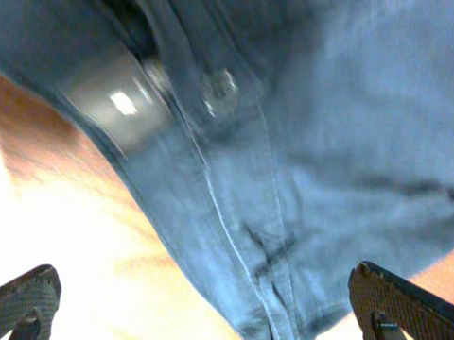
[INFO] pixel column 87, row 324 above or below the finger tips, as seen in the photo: below
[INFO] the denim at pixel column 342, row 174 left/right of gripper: right
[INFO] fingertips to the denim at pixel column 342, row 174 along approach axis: 5 in
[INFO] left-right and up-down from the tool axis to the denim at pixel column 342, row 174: 4 in right, then 1 in down
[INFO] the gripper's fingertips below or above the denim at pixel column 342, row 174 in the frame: below
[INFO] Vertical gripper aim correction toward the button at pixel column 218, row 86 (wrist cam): up
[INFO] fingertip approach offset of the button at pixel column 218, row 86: 3 in
